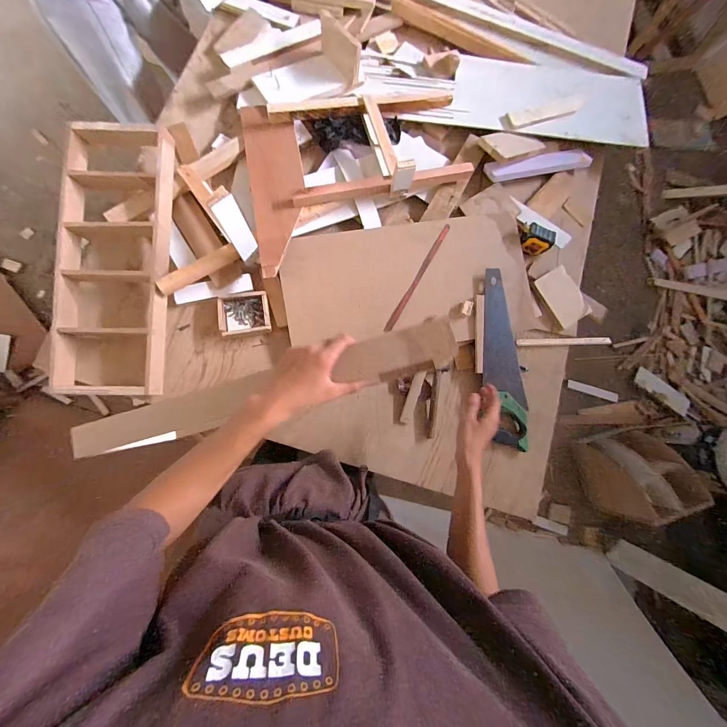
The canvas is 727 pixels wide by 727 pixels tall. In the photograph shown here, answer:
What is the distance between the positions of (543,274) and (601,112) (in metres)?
0.503

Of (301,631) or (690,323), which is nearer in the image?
(301,631)

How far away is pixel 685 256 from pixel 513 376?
68.46 inches

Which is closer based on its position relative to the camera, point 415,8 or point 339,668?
point 339,668

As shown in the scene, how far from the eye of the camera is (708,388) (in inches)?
73.44

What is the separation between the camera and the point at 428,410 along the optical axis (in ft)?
2.520

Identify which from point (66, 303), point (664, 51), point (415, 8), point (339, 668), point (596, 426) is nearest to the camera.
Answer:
point (339, 668)

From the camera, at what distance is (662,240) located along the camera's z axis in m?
1.757

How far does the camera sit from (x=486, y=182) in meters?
0.841

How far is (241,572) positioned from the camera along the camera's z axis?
0.285 meters

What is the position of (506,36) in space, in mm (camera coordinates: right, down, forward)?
(418, -960, 930)

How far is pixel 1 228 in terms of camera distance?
5.131 ft

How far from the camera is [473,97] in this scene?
2.855 feet

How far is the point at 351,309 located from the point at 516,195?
0.554 meters

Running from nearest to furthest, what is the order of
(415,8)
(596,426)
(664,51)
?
1. (415,8)
2. (596,426)
3. (664,51)

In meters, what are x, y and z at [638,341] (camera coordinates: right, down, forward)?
(1.386, -0.113, 1.600)

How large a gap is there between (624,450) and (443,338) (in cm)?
156.4

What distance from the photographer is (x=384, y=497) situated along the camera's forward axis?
116.7 centimetres

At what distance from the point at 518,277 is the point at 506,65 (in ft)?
2.140

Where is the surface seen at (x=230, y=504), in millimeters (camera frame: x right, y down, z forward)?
(-213, 225, 506)

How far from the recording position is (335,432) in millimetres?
748

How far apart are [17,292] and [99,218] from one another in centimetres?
112.4

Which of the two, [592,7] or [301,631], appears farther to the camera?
[592,7]
